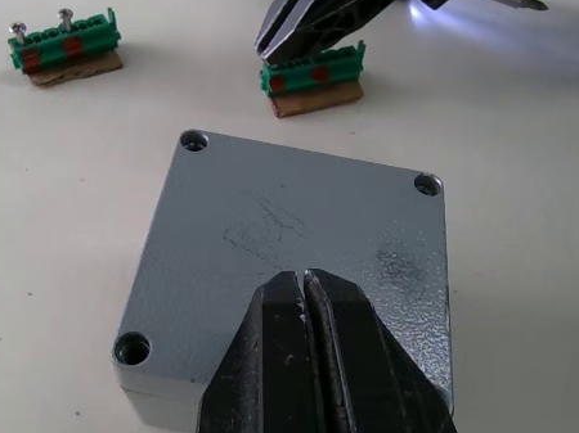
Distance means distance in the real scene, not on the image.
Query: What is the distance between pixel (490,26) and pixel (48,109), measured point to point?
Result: 240 mm
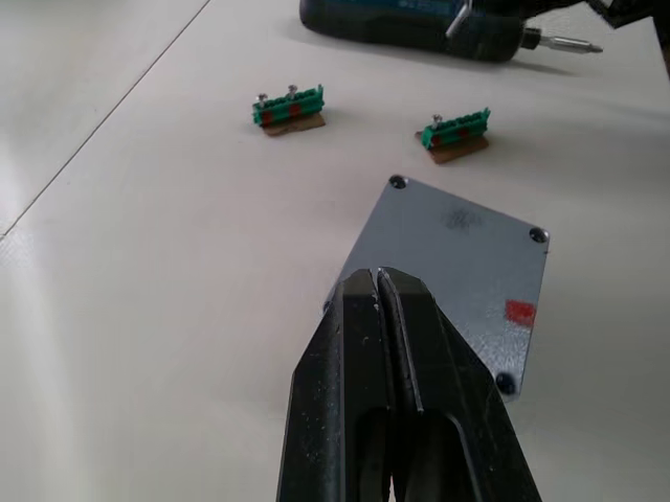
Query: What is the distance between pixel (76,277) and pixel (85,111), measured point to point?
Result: 129 mm
